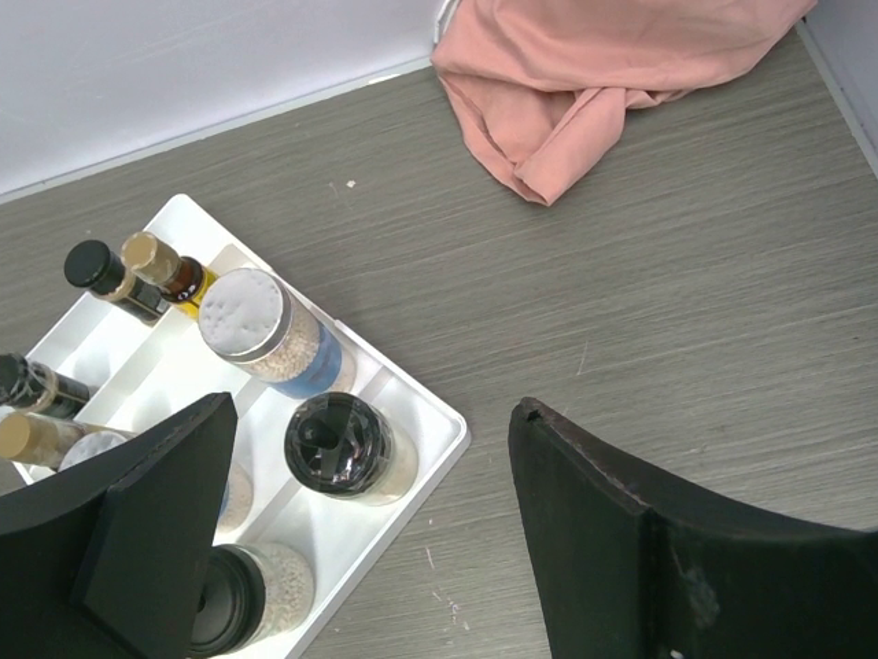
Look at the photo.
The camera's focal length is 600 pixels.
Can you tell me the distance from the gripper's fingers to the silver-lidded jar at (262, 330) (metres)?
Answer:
It's 0.209 m.
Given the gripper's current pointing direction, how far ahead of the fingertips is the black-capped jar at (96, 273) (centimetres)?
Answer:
24.7 cm ahead.
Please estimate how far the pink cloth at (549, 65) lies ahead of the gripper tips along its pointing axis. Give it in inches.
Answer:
14.8 in along the approach axis.
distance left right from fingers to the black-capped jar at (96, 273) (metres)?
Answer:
0.213 m left, approximately.
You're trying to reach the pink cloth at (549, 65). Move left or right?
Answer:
Right, as far as I can tell.
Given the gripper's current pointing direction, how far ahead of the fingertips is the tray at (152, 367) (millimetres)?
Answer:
240 mm along the approach axis.
